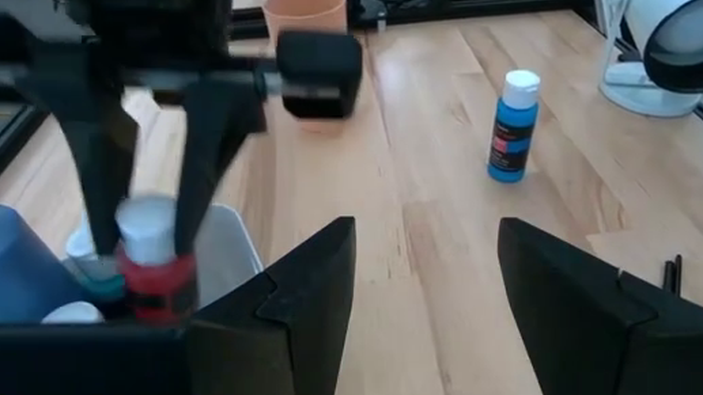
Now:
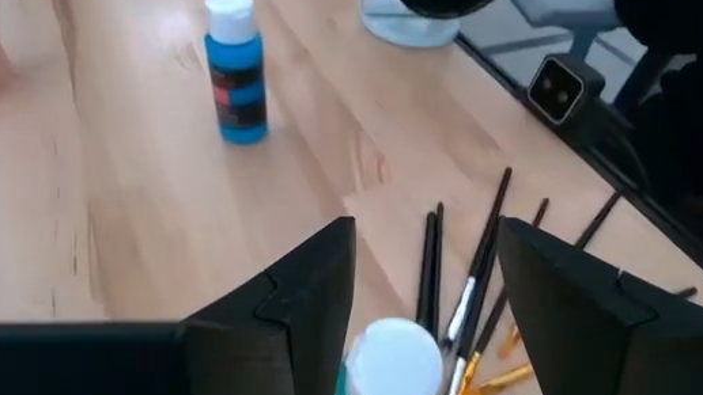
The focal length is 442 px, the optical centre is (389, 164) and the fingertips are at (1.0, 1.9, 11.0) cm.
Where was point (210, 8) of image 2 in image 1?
[508, 82]
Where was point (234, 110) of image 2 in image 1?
[507, 156]
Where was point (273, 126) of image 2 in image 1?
[528, 170]
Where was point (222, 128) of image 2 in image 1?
[491, 168]
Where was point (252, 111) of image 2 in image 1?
[518, 158]
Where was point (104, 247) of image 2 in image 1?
[415, 241]
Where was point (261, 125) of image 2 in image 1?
[522, 169]
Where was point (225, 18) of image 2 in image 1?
[519, 90]
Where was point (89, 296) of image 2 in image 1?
[409, 272]
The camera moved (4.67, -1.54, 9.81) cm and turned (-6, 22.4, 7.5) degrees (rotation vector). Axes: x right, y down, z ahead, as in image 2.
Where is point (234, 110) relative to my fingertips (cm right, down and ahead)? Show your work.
Match in image 1: (507, 156)
Lens distortion: small
Corrected for the turn = (507, 156) rotated by (6, -22.4, -7.5) degrees = (327, 106)
Shift in x = 327 - 234 = 93 px
Pixels from centre = 327 - 389 = -62 px
Depth = (focal length * move right - pixels from centre * move ahead) / shift = (442 * 4.67 - (-62) * 9.81) / 93 = (2064.14 - (-608.22)) / 93 = 2672.36 / 93 = 28.7 cm
Right of the camera = (x - centre x) * depth / focal length = (234 - 389) * 28.7 / 442 = -10.1 cm
Down from the camera = (y - centre y) * depth / focal length = (110 - 164) * 28.7 / 442 = -3.5 cm
From the fingertips = (right, down, depth) - fingertips = (-10.1, -3.5, 28.7) - (1.0, 1.9, 11.0) = (-11.1, -5.4, 17.7) cm
Is that point where the fingertips would close? no
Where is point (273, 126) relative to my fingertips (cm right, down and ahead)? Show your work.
Match in image 1: (528, 170)
Lens distortion: small
Corrected for the turn = (528, 170) rotated by (6, -22.4, -7.5) degrees = (348, 117)
Shift in x = 348 - 273 = 75 px
Pixels from centre = 348 - 389 = -41 px
Depth = (focal length * move right - pixels from centre * move ahead) / shift = (442 * 4.67 - (-41) * 9.81) / 75 = (2064.14 - (-402.21)) / 75 = 2466.35 / 75 = 32.9 cm
Right of the camera = (x - centre x) * depth / focal length = (273 - 389) * 32.9 / 442 = -8.6 cm
Down from the camera = (y - centre y) * depth / focal length = (126 - 164) * 32.9 / 442 = -2.8 cm
From the fingertips = (right, down, depth) - fingertips = (-8.6, -2.8, 32.9) - (1.0, 1.9, 11.0) = (-9.6, -4.7, 21.9) cm
Is that point where the fingertips would close? no
